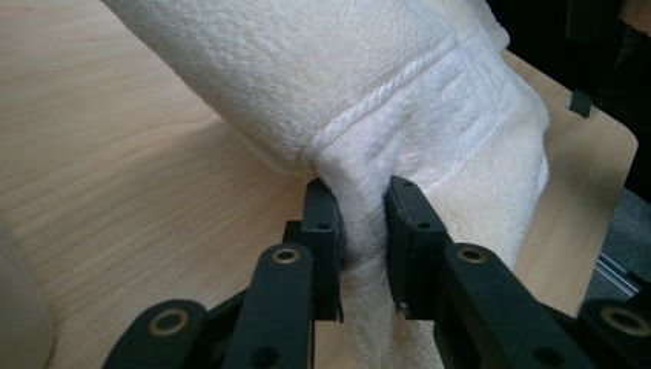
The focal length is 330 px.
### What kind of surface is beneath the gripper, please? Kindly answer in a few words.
A light wood-grain tabletop

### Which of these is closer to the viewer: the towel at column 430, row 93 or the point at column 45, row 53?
towel at column 430, row 93

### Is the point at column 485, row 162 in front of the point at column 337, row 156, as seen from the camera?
nope

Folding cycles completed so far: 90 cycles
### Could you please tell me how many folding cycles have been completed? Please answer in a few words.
90 cycles

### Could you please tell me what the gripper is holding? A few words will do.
A white towel

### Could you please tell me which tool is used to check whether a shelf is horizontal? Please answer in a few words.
A spirit level

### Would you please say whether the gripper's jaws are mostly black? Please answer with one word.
Yes

